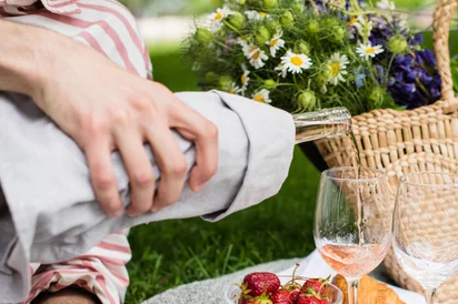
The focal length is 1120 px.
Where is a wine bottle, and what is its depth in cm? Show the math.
Location: (322, 124)
Edge pixels: (296, 129), (350, 119)
Size in pixels = sqrt((350 - 296)**2 + (129 - 119)**2) = 55 px
Physical size ~ 5.8 cm
Depth = focal length * physical size / size in pixels = 1120 * 5.8 / 55 = 118.1 cm
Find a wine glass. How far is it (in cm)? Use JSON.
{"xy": [430, 239], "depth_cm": 113.5}
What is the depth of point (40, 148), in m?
0.957
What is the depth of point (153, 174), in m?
0.980
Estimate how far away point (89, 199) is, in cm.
96.4
